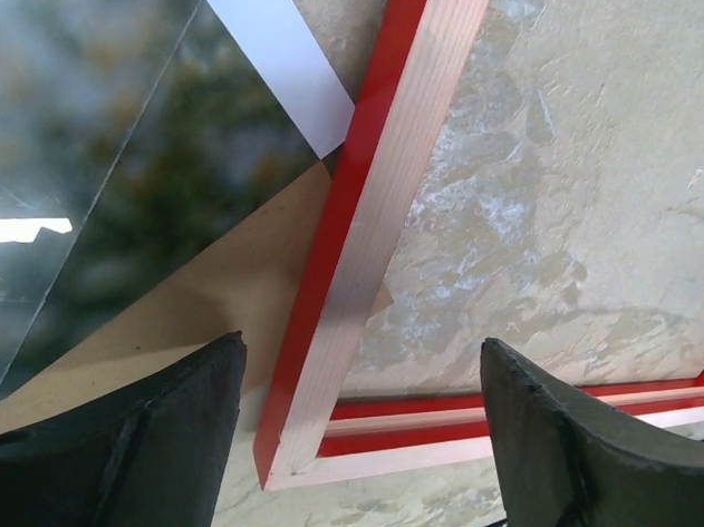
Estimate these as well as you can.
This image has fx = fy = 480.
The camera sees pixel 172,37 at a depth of 4.3in.
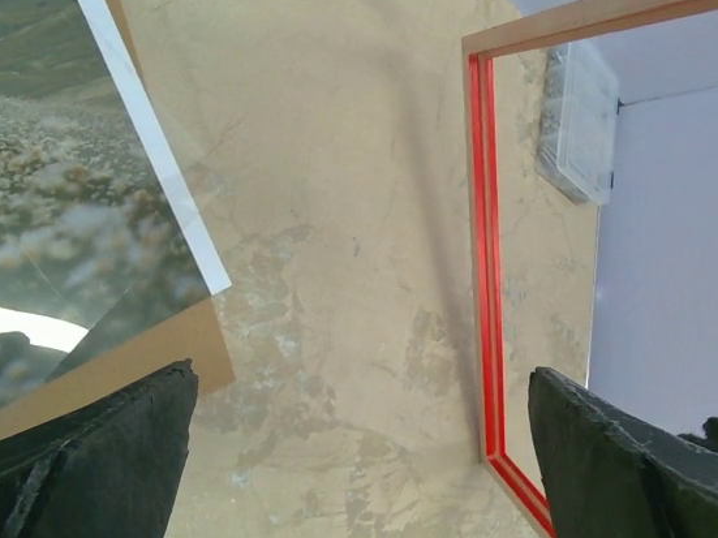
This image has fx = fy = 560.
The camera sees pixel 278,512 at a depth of 16.8in.
